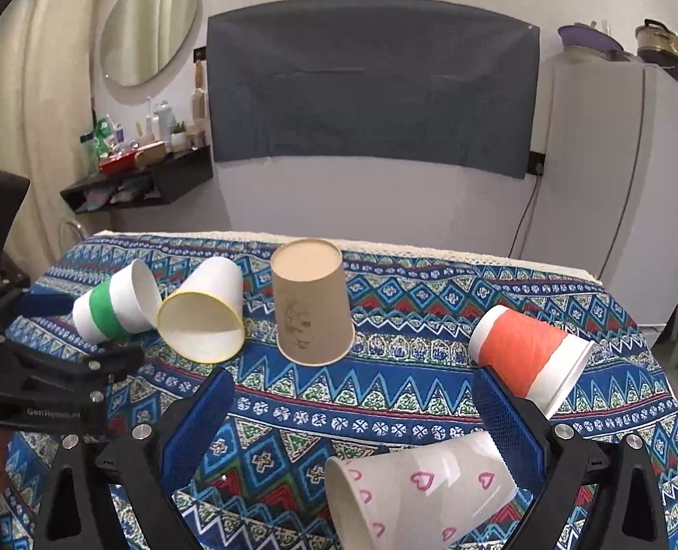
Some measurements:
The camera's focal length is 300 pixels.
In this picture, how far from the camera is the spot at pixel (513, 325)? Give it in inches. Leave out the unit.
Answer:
7.6
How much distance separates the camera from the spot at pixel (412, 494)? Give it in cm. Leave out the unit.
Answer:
9.5
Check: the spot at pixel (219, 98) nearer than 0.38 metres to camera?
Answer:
No
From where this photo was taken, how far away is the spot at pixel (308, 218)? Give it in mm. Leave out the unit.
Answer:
1100
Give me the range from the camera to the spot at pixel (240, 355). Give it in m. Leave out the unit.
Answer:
0.243
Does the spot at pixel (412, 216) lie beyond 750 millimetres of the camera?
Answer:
Yes
